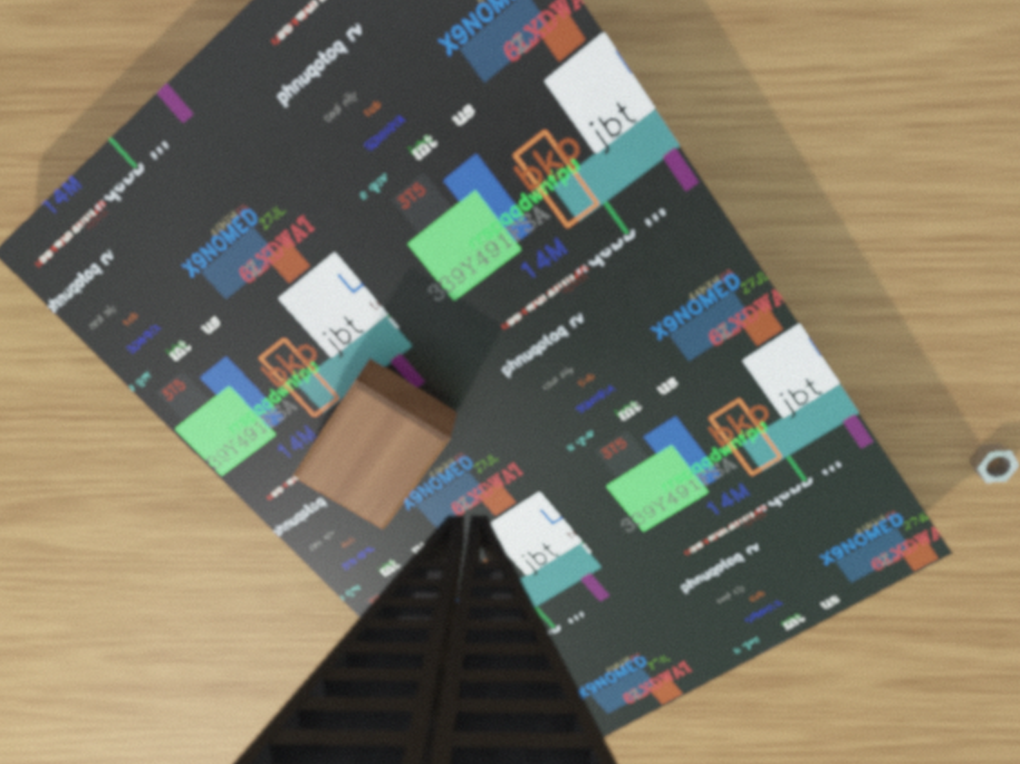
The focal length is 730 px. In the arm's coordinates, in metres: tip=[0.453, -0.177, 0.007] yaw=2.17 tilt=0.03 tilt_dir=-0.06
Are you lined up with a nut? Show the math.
Nut: at (1000, 467)
Going straight down, the gripper lands at: (493, 371)
Gap right in the image ~ 0.145 m
Gap up in the image ~ -0.034 m
Image right, in the arm's axes = (cos(yaw), sin(yaw)) = (cos(2.17), sin(2.17)) = (-0.564, 0.826)
Image up, in the arm's axes = (-sin(yaw), cos(yaw)) = (-0.826, -0.564)
Move = gap right * image right + gap up * image up = 0.145 * (-0.564, 0.826) + (-0.034) * (-0.826, -0.564) = (-0.054, 0.139) m
Goal = tip + move = (0.453, -0.177) + (-0.054, 0.139) = (0.399, -0.038) m
Distance to move = sqrt((-0.054)**2 + 0.139**2) = 0.149 m
Lined up (within 0.02 m)? 0.149 >= 0.02, so no
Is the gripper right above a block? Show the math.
Block: at (377, 444)
Going straight down, the gripper lands at: (493, 371)
Gap right in the image ~ -0.028 m
Gap up in the image ~ -0.012 m
Image right, in the arm's axes = (cos(yaw), sin(yaw)) = (cos(2.17), sin(2.17)) = (-0.564, 0.826)
Image up, in the arm's axes = (-sin(yaw), cos(yaw)) = (-0.826, -0.564)
Move = gap right * image right + gap up * image up = -0.028 * (-0.564, 0.826) + (-0.012) * (-0.826, -0.564) = (0.026, -0.016) m
Goal = tip + move = (0.453, -0.177) + (0.026, -0.016) = (0.479, -0.193) m
Distance to move = sqrt(0.026**2 + (-0.016)**2) = 0.031 m
Lined up (within 0.02 m)? 0.031 >= 0.02, so no
